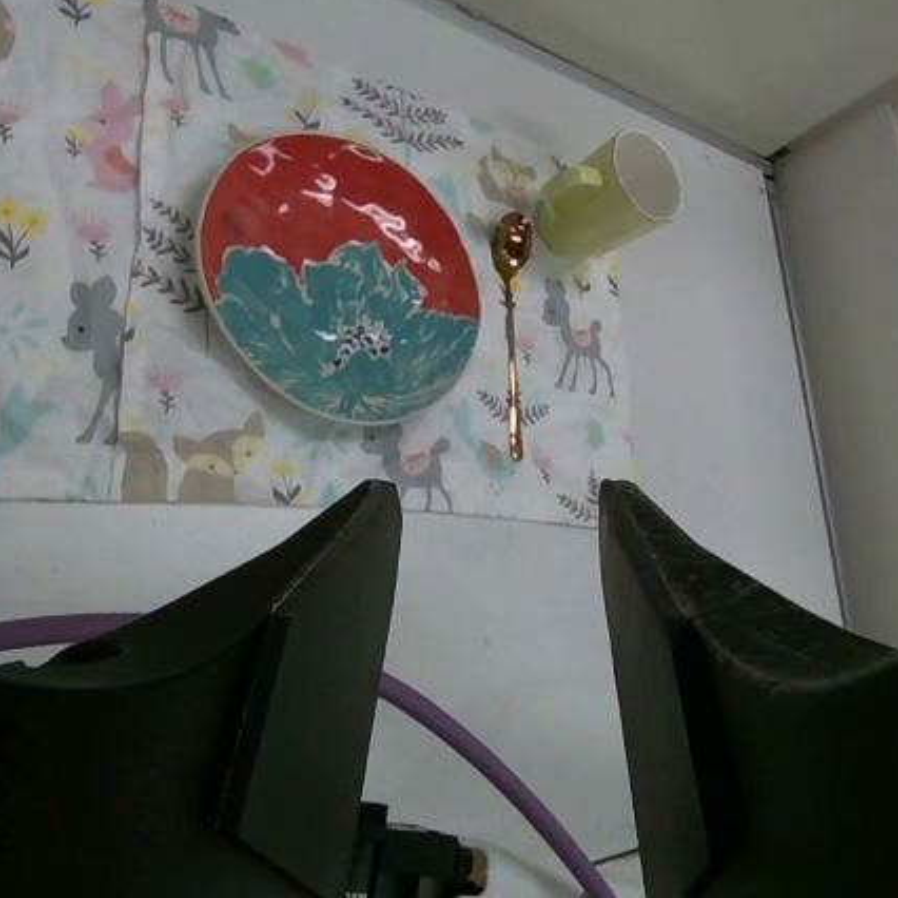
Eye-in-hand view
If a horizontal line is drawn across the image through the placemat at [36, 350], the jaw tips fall below it.
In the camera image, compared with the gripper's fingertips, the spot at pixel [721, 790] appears lower.
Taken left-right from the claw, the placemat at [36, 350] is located 26 centimeters left.
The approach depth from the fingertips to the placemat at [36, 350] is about 23 centimeters.
